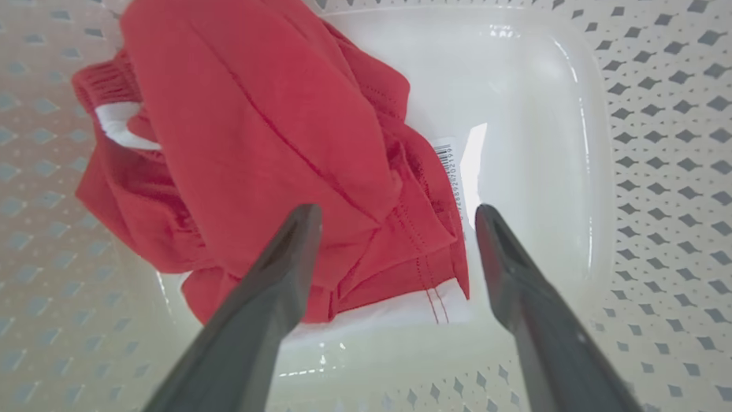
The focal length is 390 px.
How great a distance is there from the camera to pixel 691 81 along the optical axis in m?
0.149

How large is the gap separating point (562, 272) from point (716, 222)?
8.5cm

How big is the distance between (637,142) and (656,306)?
81mm

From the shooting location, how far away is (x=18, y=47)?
4.98 inches

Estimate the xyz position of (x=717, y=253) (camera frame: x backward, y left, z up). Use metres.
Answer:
(-0.149, -0.150, -0.020)

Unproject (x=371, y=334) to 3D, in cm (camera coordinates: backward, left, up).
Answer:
(-21.6, -0.4, -7.2)

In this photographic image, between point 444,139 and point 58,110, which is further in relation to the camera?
point 444,139

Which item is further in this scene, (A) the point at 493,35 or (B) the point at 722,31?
(A) the point at 493,35

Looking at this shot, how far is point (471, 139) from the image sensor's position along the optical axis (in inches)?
8.47

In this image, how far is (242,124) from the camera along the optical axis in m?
0.133

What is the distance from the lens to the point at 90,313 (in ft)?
0.496

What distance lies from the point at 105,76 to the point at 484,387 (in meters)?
0.206

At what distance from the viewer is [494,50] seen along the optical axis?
20.6 centimetres

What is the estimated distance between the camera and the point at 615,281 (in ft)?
0.639

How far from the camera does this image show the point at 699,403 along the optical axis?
13.3cm

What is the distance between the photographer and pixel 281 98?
0.133 m

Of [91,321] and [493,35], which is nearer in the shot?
[91,321]

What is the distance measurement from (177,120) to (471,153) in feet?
0.493

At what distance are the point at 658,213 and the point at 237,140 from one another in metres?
0.195

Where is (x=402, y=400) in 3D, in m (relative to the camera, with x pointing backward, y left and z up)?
(-0.184, -0.018, -0.094)

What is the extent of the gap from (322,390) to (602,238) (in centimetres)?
17.7
